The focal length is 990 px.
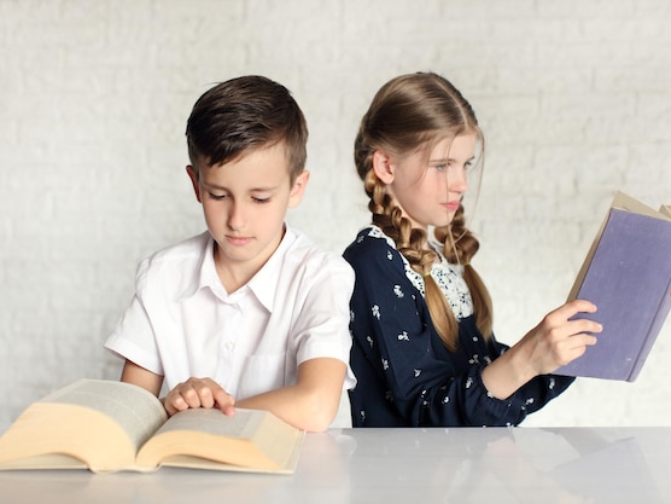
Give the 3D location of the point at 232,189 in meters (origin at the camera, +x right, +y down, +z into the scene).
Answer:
(-0.16, -0.10, 1.55)

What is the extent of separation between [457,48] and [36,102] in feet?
4.27

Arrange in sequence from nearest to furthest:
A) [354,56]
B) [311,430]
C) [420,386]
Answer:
[311,430] < [420,386] < [354,56]

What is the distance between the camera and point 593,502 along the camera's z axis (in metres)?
1.02

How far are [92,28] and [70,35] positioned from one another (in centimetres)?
7

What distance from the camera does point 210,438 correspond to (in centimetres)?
110

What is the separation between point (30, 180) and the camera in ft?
10.1

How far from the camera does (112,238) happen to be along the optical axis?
3.05m

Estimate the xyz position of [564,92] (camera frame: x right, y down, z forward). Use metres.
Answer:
(0.69, -0.48, 3.01)

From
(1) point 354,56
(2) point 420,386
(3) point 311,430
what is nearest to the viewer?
(3) point 311,430

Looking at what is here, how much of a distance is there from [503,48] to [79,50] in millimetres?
1293

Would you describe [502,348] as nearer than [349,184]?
Yes

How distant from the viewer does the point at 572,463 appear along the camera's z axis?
119 centimetres

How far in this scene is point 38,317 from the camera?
10.2ft

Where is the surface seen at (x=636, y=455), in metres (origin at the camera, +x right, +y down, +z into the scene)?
(0.37, 0.25, 1.24)

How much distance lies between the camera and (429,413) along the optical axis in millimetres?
1726

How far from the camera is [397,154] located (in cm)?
187

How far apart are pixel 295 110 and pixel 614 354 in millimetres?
659

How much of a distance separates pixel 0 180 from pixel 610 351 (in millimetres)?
2151

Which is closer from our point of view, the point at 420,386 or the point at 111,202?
the point at 420,386

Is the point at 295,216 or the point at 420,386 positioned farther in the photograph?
the point at 295,216

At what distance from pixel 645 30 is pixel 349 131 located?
0.95m

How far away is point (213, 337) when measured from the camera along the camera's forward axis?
1.67 metres
